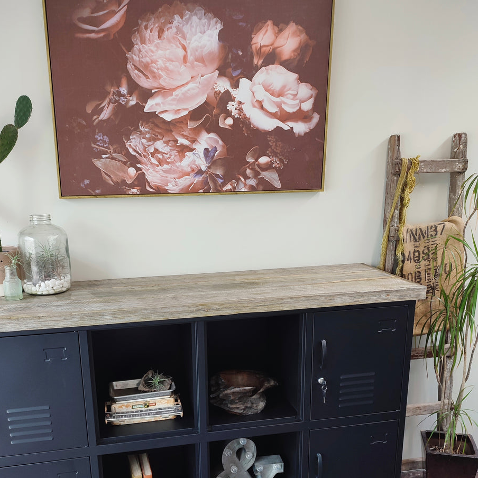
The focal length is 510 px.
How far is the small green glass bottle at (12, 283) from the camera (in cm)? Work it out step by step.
Endpoints: (10, 266), (14, 300)
Real size ≈ 11.7 cm
Size in pixels = √((14 − 10)² + (300 − 266)²) = 34 px
Depth = focal length × real size / size in pixels = 510 × 11.7 / 34 = 175.5 cm
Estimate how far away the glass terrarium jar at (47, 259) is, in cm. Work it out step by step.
Endpoints: (38, 214), (48, 294)
Real size ≈ 28.8 cm
Size in pixels = √((48 − 38)² + (294 − 214)²) = 81 px
Depth = focal length × real size / size in pixels = 510 × 28.8 / 81 = 181.3 cm
